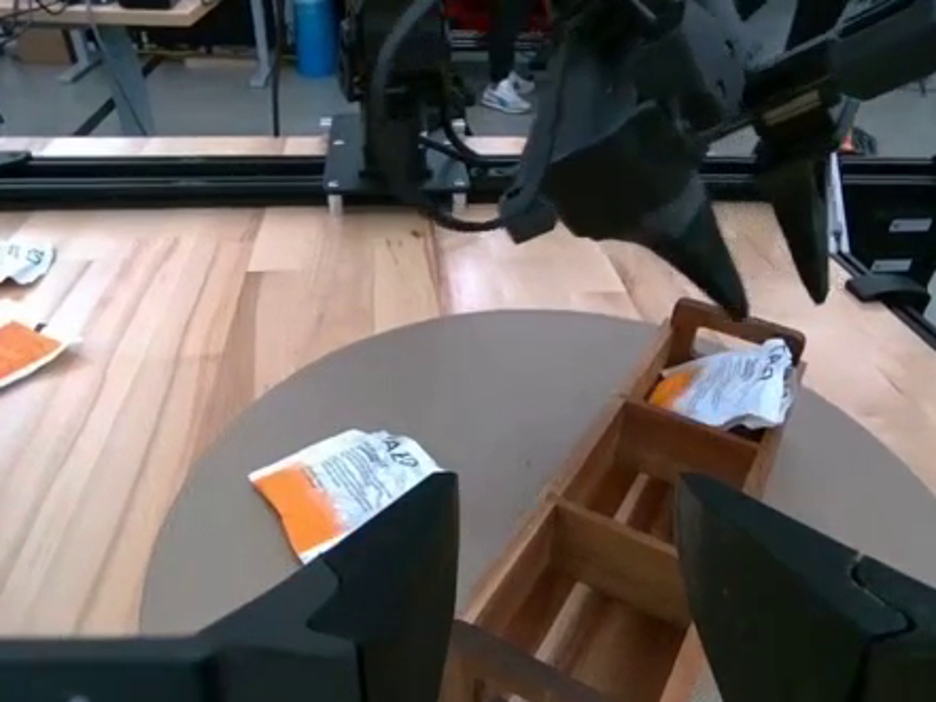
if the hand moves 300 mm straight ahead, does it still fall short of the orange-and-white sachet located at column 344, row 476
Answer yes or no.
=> no
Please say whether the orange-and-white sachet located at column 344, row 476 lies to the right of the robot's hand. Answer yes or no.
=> no
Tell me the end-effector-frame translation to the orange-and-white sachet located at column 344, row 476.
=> 90 mm left / 99 mm down / 202 mm forward
